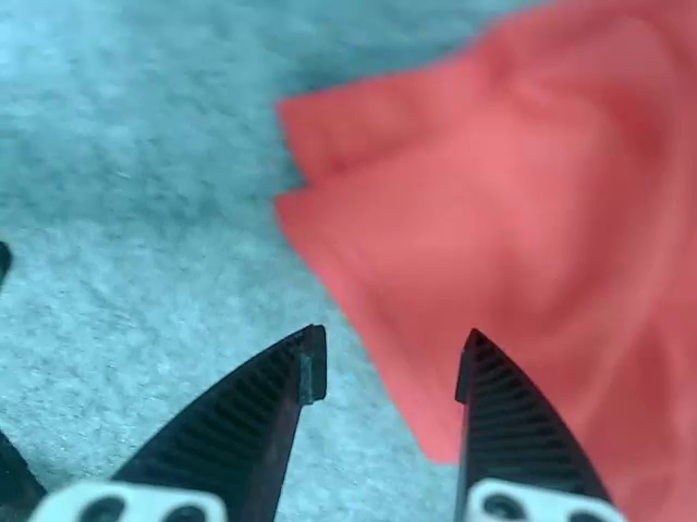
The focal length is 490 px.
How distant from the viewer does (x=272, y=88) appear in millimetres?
123

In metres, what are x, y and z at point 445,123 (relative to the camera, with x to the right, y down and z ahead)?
(0.022, -0.035, 0.126)

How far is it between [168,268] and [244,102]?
2.32 inches

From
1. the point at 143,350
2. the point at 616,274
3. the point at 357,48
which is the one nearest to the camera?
the point at 357,48

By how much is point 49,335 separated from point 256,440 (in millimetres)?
119

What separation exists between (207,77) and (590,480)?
0.119 m

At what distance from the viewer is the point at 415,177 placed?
0.438ft

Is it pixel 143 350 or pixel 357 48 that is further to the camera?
pixel 143 350

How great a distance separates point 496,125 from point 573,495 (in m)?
0.086

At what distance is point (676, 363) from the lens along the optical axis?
0.161m

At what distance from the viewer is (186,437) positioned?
3.48 inches

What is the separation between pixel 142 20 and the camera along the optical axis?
0.116 meters

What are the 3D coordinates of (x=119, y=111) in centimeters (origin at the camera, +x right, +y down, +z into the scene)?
(-6.2, -3.9, 12.7)

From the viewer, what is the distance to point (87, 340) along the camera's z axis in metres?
0.170

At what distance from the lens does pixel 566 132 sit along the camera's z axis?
0.410ft

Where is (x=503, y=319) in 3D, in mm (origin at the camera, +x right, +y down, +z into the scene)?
(46, 18, 156)

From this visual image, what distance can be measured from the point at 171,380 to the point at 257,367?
0.082 metres

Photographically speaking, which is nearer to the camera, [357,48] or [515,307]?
[357,48]

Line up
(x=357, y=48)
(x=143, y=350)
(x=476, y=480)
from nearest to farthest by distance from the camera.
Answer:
(x=476, y=480), (x=357, y=48), (x=143, y=350)

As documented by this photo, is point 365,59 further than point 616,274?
No

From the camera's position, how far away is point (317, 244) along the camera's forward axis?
14.6cm

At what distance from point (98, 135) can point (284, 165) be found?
4.9 cm

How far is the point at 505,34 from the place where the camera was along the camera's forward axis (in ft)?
0.375
